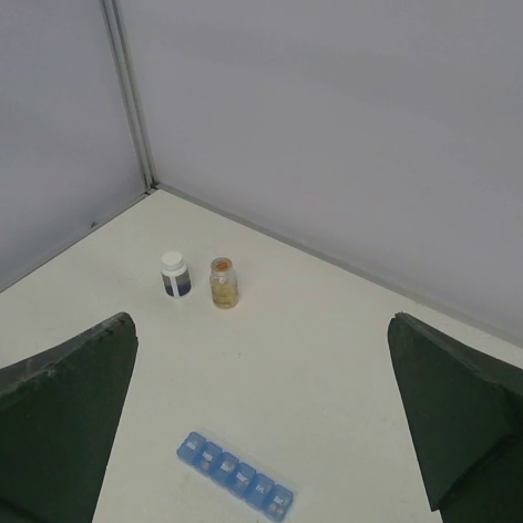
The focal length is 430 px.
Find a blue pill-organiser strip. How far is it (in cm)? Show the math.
Location: (235, 475)
Opposite edges: (184, 441), (287, 509)
Span in pixels = √((287 - 184)² + (509 - 441)²) = 123 px
True span ≈ 17.1 cm
Depth = focal length · true span / span in pixels = 430 · 17.1 / 123 = 59.8 cm
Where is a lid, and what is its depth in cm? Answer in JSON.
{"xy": [173, 260], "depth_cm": 78.9}
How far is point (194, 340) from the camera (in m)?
0.77
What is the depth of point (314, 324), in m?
0.79
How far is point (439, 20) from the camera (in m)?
0.56
